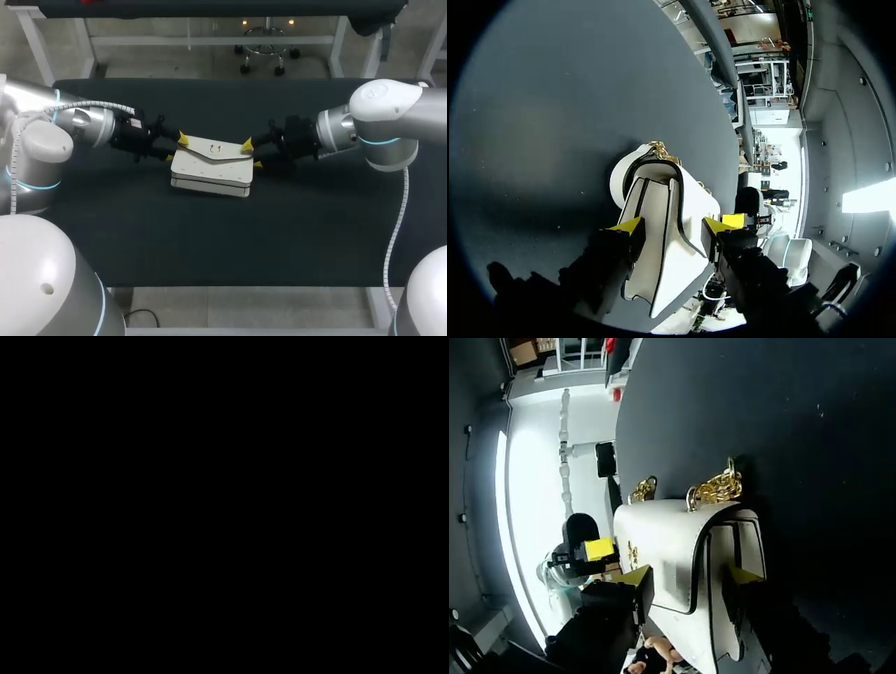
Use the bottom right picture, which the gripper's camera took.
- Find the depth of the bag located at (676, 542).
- The distance between the camera and the bag located at (676, 542) comes out to 106 millimetres.
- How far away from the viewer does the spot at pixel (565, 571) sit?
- The distance between the camera and the spot at pixel (565, 571) comes out to 321 millimetres.
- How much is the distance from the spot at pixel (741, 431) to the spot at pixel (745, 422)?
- distance from the spot at pixel (741, 431) to the spot at pixel (745, 422) is roughly 7 millimetres
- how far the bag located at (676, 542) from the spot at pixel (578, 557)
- Straight-line distance, the bag located at (676, 542) to the spot at pixel (578, 557): 239 millimetres.
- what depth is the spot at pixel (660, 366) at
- The spot at pixel (660, 366) has a depth from the camera of 220 millimetres.
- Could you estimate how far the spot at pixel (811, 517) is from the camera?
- The camera depth at the spot at pixel (811, 517) is 80 millimetres.
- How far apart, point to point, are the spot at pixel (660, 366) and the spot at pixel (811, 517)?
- Between the spot at pixel (660, 366) and the spot at pixel (811, 517), the distance is 262 millimetres.
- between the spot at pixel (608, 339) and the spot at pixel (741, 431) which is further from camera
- Of the spot at pixel (608, 339) and the spot at pixel (741, 431), the one farther from the camera is the spot at pixel (608, 339).
